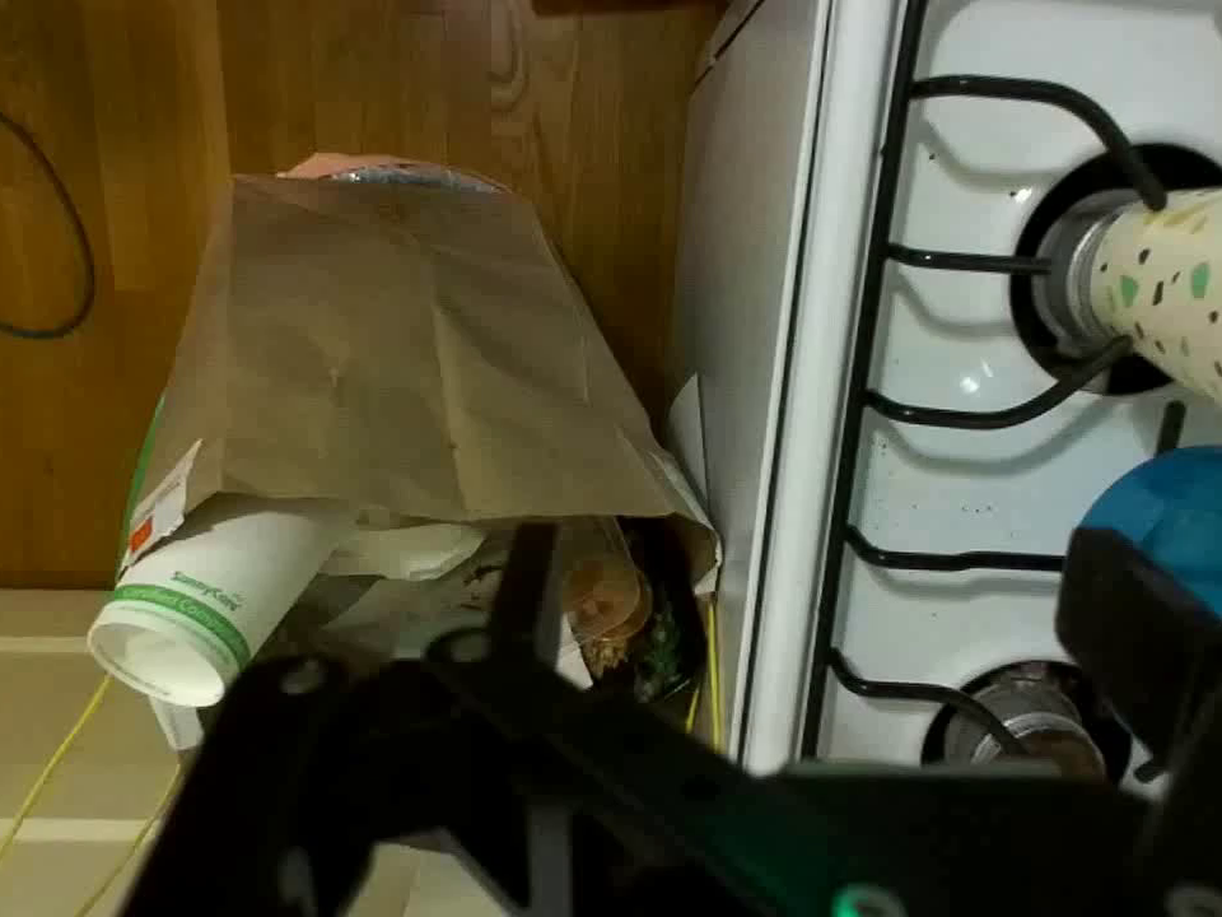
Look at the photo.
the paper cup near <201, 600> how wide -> 5.9 cm.
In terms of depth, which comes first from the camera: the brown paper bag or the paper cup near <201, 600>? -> The paper cup.
